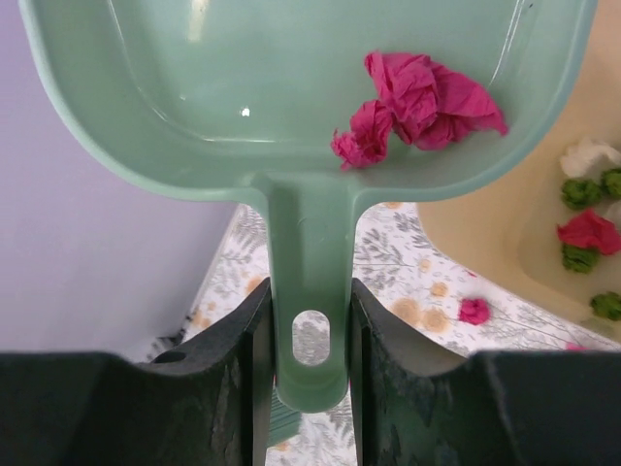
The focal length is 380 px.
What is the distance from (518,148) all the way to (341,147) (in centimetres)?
5.1

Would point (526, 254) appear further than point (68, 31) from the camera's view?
Yes

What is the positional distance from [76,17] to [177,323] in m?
0.806

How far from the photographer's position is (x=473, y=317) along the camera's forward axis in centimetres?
43.8

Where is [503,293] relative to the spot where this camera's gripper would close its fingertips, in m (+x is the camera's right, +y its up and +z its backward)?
(0.221, -0.046, -0.290)

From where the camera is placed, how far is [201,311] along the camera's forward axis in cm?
74.7

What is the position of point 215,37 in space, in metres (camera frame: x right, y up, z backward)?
(-0.031, 0.062, -0.118)

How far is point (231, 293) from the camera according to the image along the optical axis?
70.5 centimetres

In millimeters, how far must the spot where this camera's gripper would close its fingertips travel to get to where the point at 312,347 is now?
455

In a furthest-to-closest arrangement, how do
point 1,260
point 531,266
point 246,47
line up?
point 1,260, point 531,266, point 246,47

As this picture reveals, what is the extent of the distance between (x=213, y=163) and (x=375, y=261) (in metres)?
0.443

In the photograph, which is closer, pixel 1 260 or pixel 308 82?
pixel 308 82

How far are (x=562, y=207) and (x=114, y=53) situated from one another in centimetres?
44.3

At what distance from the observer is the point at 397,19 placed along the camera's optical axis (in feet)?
0.382

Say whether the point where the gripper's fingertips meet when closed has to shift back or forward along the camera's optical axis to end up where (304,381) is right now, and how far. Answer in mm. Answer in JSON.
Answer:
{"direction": "back", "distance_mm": 20}

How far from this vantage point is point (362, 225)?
56.7cm

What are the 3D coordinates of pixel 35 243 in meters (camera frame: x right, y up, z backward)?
(-0.422, -0.009, -0.569)

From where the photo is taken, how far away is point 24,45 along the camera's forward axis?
46.5 centimetres

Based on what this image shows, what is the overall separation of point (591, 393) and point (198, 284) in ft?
2.752

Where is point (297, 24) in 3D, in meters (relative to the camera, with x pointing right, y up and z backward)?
(-0.005, 0.066, -0.117)

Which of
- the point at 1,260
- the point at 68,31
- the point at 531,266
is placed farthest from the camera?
the point at 1,260

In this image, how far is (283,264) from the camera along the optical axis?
0.118 meters

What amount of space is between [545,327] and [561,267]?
0.221 ft

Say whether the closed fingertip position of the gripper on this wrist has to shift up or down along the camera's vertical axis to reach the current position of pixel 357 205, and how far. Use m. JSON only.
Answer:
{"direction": "up", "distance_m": 0.029}

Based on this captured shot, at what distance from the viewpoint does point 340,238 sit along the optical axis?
0.115 m

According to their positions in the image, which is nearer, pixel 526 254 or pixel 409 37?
pixel 409 37

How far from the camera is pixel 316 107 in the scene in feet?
0.413
